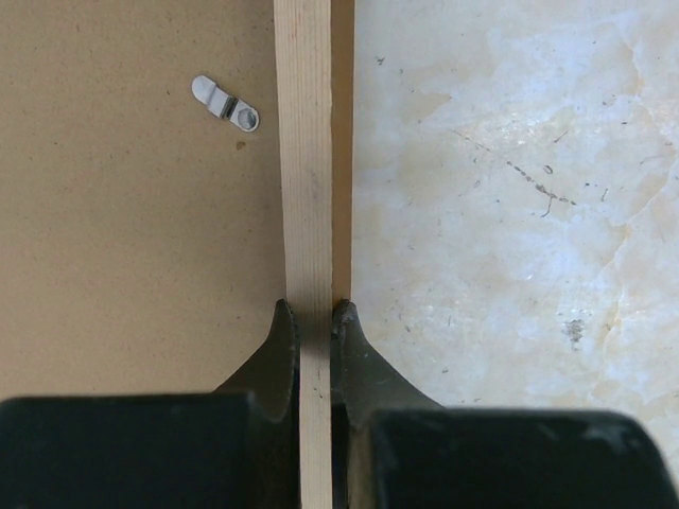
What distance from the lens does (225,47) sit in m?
0.17

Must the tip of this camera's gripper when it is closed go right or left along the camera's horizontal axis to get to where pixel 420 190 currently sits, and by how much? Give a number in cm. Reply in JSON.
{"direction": "right", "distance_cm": 3.9}

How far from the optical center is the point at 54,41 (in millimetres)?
184

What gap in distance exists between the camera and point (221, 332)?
0.729 feet

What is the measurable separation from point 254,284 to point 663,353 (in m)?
0.18

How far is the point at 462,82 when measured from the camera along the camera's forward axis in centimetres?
17.5

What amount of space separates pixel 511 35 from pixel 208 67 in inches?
4.53

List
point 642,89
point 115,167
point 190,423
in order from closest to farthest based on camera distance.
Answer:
point 190,423, point 642,89, point 115,167

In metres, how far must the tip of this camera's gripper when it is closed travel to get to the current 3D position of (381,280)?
0.07

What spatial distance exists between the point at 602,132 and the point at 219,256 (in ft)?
0.54

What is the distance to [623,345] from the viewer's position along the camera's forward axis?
0.671ft

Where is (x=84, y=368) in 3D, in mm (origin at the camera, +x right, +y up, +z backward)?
(-142, -64, -248)

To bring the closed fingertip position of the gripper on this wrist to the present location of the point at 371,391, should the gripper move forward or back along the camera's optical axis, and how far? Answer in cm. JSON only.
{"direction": "back", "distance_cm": 6.5}

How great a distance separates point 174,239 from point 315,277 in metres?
0.10

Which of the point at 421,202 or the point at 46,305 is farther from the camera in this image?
the point at 46,305

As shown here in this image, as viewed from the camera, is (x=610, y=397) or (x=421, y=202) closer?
(x=421, y=202)

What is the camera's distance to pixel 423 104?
0.18 m

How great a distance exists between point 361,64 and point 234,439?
0.16m

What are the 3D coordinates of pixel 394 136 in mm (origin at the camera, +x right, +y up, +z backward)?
(22, 48, -186)

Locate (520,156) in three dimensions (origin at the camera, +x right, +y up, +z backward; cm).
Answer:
(7.1, 3.8, -18.2)

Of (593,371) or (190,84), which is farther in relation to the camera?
(593,371)

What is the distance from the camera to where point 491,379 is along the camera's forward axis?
220 millimetres

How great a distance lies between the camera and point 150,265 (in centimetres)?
21.7

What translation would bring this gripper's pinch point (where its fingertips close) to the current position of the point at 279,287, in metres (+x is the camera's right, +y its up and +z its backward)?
(-0.022, 0.004, -0.059)

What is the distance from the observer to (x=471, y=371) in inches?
8.68

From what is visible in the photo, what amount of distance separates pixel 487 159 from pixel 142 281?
0.17 m

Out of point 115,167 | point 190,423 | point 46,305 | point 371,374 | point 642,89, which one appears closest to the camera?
point 190,423
